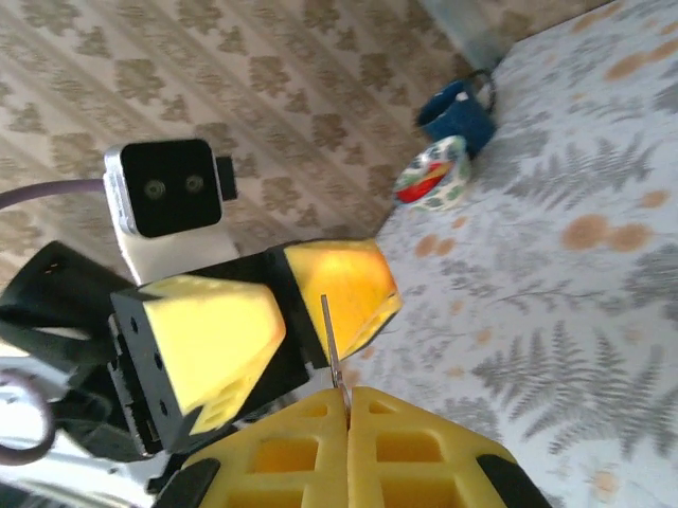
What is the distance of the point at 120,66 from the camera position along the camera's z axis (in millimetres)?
596

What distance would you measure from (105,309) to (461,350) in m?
0.308

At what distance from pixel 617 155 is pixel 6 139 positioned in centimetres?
74.6

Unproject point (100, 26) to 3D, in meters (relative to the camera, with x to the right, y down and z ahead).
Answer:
(-0.344, -0.322, 0.581)

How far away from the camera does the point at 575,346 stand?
0.314 metres

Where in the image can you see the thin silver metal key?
(332, 341)

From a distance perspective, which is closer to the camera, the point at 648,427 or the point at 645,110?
the point at 648,427

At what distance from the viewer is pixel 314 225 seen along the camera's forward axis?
73.8 cm

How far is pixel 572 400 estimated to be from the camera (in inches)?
11.47

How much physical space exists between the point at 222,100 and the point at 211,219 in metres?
0.525

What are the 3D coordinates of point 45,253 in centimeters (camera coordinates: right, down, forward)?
(-15.9, 0.0, 21.9)

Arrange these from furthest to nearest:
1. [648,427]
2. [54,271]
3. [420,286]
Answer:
1. [420,286]
2. [648,427]
3. [54,271]

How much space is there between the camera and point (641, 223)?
0.333 m

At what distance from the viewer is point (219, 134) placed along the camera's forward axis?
659 mm

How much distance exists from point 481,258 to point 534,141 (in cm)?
17.9

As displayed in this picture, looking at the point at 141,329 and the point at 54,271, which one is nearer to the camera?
the point at 141,329

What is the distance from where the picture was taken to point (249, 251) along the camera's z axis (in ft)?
2.306

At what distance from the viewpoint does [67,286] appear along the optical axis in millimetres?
216
